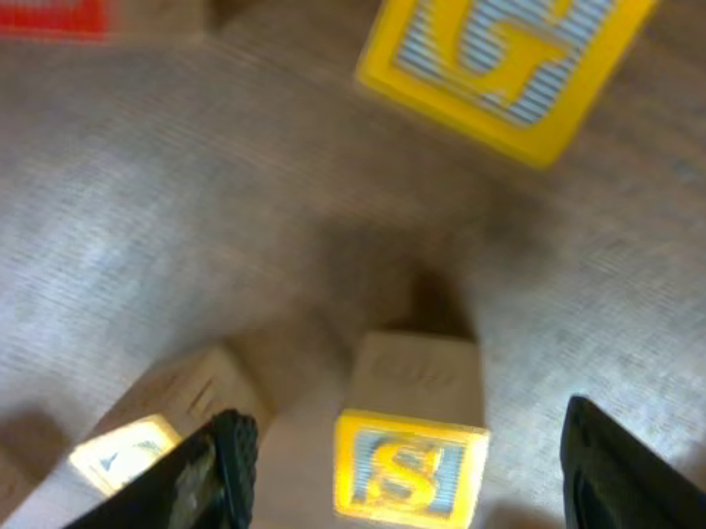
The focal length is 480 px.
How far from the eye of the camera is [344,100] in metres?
0.104

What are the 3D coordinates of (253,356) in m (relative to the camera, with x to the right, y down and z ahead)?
(-0.028, 0.026, 0.139)

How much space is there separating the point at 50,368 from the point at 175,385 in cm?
6.1

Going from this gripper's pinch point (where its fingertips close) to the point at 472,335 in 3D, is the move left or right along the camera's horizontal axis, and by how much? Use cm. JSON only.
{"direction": "right", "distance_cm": 2.4}

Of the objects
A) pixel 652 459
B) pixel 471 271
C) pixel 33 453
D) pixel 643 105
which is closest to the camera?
pixel 652 459

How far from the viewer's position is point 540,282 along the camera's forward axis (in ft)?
0.365

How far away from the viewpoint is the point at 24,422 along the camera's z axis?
171mm

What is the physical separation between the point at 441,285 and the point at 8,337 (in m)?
0.135

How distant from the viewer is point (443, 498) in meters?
0.102

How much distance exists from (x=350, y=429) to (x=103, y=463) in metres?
0.066

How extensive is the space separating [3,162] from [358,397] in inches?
4.28

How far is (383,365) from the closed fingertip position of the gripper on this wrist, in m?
0.018

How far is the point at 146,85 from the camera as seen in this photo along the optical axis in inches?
4.41

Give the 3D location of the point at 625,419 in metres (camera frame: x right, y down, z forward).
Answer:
(0.073, 0.042, 0.122)

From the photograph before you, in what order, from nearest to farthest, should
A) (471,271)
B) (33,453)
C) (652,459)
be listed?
(652,459), (471,271), (33,453)

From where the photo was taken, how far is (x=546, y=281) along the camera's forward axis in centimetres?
11.1

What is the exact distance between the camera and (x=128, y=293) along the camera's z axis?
138 mm

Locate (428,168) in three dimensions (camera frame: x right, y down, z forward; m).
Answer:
(0.017, -0.021, 0.106)

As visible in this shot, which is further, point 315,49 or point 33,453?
point 33,453

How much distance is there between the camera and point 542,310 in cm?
11.4

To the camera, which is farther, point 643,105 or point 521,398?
point 521,398

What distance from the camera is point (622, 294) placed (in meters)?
0.108

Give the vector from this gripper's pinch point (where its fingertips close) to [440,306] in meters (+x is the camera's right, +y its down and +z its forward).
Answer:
(0.015, -0.023, 0.024)

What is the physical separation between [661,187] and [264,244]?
92 mm

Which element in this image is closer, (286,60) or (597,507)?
(597,507)

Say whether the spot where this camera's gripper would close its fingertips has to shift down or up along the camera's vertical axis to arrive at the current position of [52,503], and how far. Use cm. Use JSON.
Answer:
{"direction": "down", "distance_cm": 5.7}

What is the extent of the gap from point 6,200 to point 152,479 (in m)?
0.102
